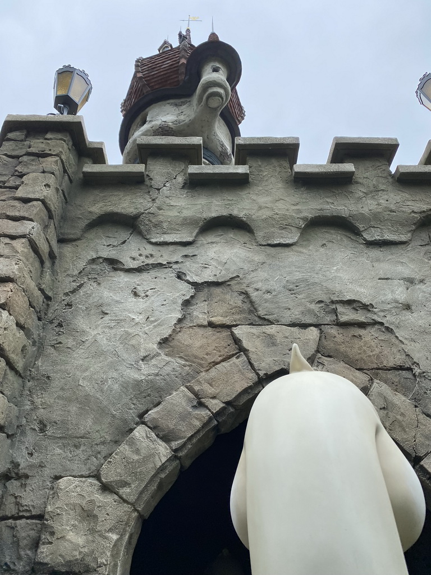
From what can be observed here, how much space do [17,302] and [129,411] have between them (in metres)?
0.77

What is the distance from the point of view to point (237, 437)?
139 inches

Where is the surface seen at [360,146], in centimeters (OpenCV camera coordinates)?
(98, -95, 329)

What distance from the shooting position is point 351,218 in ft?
10.1

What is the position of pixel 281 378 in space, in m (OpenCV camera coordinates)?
(0.21, 0.29, 1.53)

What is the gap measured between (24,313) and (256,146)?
1.84 meters

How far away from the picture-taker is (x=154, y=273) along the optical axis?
114 inches

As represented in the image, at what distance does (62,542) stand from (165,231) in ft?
5.82

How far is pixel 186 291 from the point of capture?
281 cm

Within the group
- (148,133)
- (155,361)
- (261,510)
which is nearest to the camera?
(261,510)

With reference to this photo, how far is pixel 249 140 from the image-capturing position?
327 centimetres

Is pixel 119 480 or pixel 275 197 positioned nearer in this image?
pixel 119 480

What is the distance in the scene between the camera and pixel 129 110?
22.0ft

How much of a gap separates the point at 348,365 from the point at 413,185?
143 cm

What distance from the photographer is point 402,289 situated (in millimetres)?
2820

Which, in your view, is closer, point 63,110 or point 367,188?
point 367,188

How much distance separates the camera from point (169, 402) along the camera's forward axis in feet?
7.81

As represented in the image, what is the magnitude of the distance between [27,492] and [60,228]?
156cm

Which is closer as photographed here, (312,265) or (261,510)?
(261,510)

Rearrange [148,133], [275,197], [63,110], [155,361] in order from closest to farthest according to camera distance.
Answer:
[155,361] < [275,197] < [63,110] < [148,133]

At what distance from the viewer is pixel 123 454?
7.30 feet

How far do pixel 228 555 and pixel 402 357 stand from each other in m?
1.76

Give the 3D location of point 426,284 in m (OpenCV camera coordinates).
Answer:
(1.23, -0.01, 2.83)
